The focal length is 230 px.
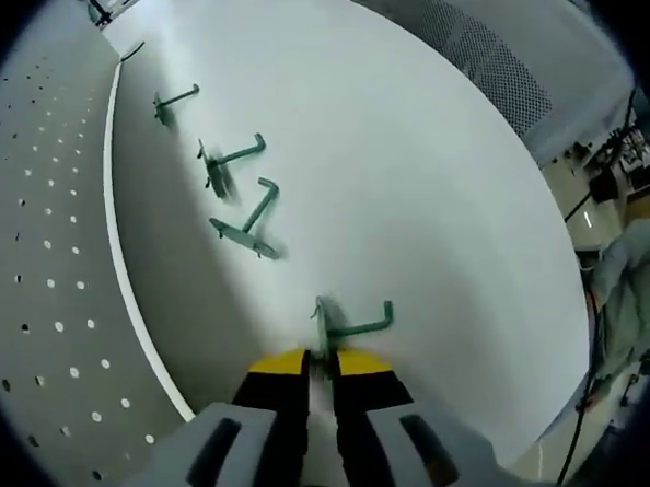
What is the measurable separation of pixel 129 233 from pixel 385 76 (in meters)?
0.247

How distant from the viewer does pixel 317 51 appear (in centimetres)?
15.9

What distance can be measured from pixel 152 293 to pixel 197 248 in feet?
0.172

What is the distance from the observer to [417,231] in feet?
0.433

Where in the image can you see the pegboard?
[42,258]

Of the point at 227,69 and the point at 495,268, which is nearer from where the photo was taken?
the point at 495,268

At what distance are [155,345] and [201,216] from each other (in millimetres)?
102

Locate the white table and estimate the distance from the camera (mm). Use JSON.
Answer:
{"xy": [425, 193], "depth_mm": 136}

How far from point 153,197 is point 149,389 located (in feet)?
0.459

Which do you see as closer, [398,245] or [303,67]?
[398,245]

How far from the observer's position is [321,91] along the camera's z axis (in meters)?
0.150

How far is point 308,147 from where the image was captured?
0.142 m

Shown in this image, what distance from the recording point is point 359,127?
5.66 inches

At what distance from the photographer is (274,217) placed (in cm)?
13.5

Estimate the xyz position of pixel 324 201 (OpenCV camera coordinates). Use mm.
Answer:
(0, -25, 136)

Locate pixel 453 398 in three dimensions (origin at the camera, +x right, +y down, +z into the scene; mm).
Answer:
(90, 107, 115)

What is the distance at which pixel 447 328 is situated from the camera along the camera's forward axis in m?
0.123

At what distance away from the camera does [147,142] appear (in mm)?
150

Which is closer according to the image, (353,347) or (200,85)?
(353,347)
